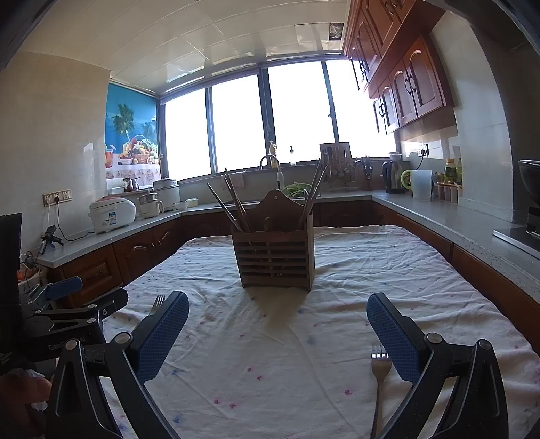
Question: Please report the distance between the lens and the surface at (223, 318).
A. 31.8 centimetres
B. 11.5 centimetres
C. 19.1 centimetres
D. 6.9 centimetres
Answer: A

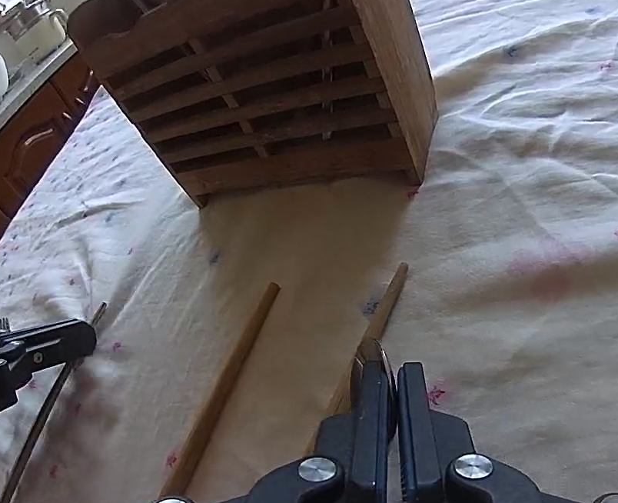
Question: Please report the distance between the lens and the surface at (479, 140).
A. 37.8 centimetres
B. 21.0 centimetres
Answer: B

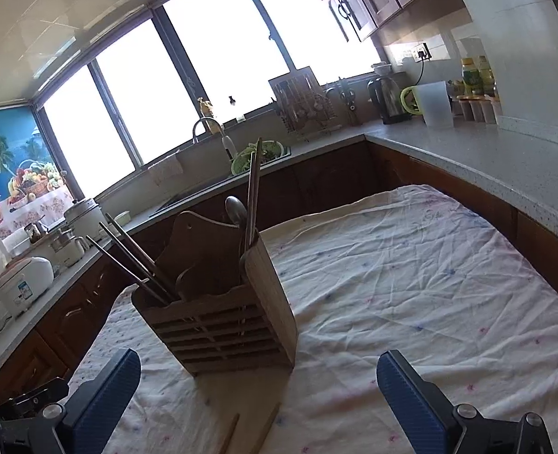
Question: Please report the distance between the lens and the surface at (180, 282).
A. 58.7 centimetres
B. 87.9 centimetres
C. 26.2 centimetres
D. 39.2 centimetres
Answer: C

